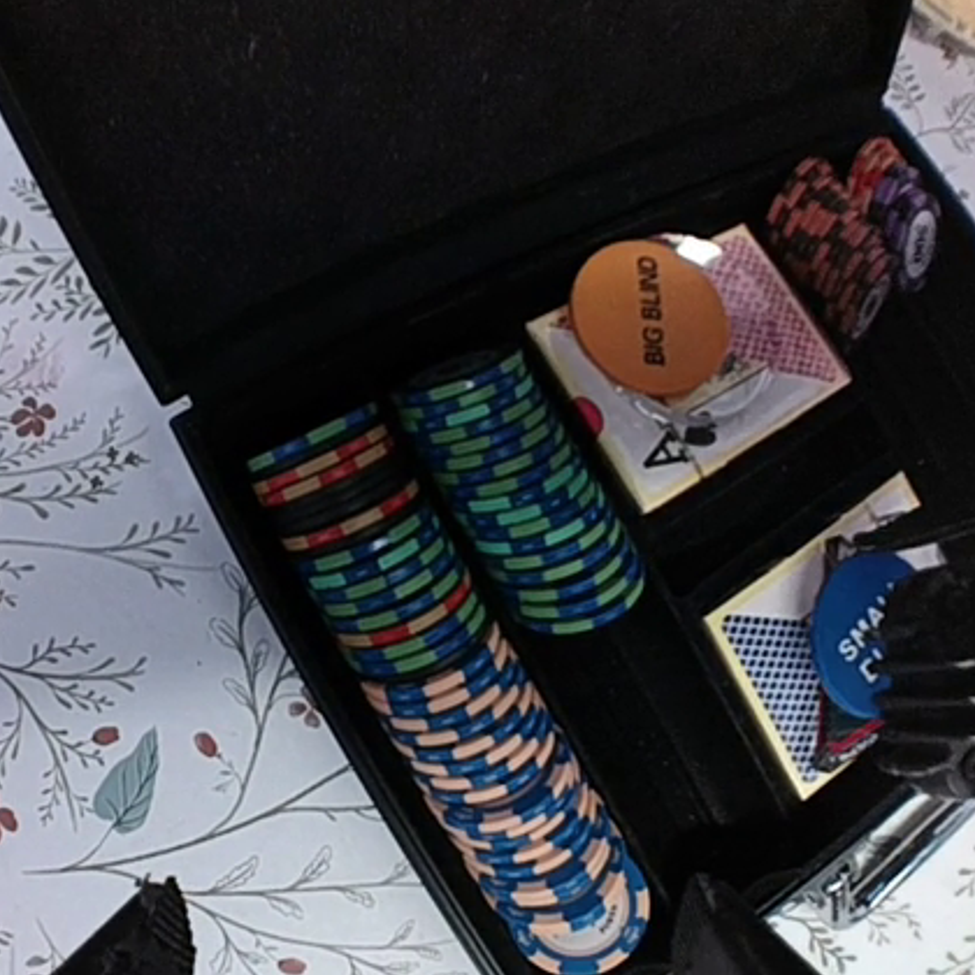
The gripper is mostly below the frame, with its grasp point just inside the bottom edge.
Question: How far forward is the lid near (265, 161), measured from the fingertips along where the gripper points in centimeters? Digits only.
Answer: 12.8

Question: Work out how much the end effector should move sideways and vertically to point at the lid near (265, 161). Measure in centimeters.
Answer: left: 4.0, up: 9.2

